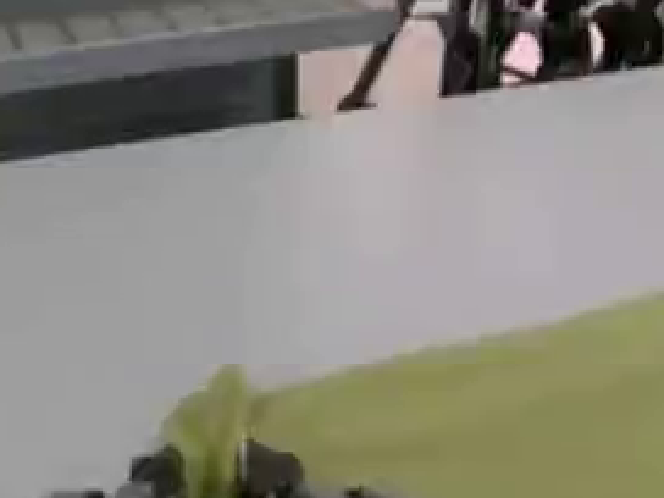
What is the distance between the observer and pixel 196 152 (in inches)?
16.58

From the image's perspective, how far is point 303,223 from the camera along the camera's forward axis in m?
0.354

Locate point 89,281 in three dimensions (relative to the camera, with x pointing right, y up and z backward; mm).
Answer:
(-94, -13, -303)

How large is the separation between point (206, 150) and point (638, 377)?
9.44 inches

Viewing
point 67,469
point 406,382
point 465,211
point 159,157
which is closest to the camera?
point 67,469

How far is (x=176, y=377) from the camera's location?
25.6cm

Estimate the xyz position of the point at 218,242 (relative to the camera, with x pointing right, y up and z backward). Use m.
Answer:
(-0.048, 0.003, -0.335)

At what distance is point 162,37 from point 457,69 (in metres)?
0.312

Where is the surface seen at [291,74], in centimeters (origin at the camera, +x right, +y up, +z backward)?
(-6.8, 27.3, -128.5)

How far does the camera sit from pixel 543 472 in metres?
0.231

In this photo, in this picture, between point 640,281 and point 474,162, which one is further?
point 474,162

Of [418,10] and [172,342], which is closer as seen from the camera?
[172,342]

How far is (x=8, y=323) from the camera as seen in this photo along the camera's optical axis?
10.86 inches

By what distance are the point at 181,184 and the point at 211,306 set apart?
110 millimetres

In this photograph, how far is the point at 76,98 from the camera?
1.155 meters

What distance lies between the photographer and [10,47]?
81.7 centimetres

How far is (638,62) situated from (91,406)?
1.204 m

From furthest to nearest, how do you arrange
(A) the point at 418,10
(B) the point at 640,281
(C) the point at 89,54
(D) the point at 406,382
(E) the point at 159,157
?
(A) the point at 418,10
(C) the point at 89,54
(E) the point at 159,157
(B) the point at 640,281
(D) the point at 406,382

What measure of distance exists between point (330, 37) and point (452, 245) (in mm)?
639

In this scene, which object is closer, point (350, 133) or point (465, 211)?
point (465, 211)

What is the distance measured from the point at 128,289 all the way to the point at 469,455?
0.139m

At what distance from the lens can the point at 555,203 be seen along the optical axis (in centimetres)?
38.0

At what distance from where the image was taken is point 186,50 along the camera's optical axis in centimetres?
86.7
